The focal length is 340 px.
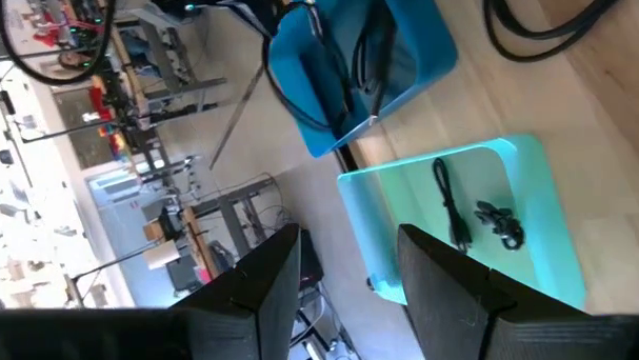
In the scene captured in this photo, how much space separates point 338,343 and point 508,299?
349.5 centimetres

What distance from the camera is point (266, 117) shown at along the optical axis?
2.912 metres

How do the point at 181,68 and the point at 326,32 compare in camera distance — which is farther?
the point at 181,68

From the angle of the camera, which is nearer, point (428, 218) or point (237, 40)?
point (428, 218)

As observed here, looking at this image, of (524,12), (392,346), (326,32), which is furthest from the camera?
(392,346)

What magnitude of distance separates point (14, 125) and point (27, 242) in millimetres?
1063

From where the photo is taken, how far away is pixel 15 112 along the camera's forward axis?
303.4 centimetres

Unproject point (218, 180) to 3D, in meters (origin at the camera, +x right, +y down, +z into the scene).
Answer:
(-1.384, 0.009, 4.653)

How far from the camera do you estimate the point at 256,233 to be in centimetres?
321.6

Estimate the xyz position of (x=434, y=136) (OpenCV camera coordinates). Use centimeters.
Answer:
(13.4, -5.1, 39.9)

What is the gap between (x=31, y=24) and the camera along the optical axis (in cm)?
308.6

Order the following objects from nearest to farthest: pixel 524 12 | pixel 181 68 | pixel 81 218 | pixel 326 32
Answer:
pixel 524 12
pixel 326 32
pixel 81 218
pixel 181 68

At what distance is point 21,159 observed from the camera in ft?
9.717

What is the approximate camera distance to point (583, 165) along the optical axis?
27.8cm

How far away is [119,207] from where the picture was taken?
3392 millimetres

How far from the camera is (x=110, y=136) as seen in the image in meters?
3.429

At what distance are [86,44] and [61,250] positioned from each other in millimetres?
1940

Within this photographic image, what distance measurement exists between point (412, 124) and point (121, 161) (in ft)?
12.304

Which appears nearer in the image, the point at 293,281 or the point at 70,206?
the point at 293,281

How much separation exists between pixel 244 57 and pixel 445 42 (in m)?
2.811

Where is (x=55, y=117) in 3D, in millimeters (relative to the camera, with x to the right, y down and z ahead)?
(-2522, -597, 3207)

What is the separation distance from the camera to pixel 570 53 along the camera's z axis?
26.1 centimetres

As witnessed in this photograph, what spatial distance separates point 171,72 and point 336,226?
2.249 metres
